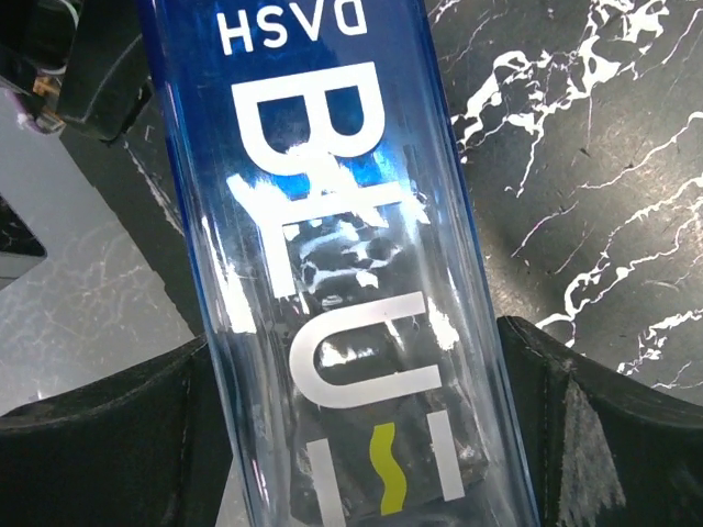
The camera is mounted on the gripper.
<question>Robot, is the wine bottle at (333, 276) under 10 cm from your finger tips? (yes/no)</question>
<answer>yes</answer>
